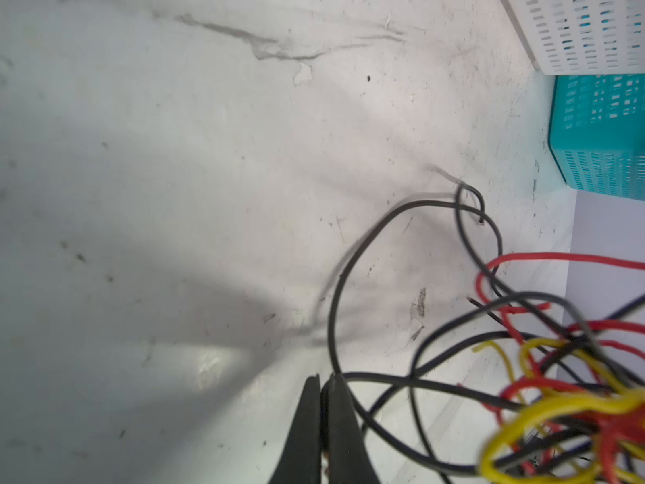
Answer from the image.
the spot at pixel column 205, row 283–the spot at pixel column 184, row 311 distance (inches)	0.4
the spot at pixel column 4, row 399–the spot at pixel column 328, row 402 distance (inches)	3.0
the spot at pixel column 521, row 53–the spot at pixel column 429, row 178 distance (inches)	8.5
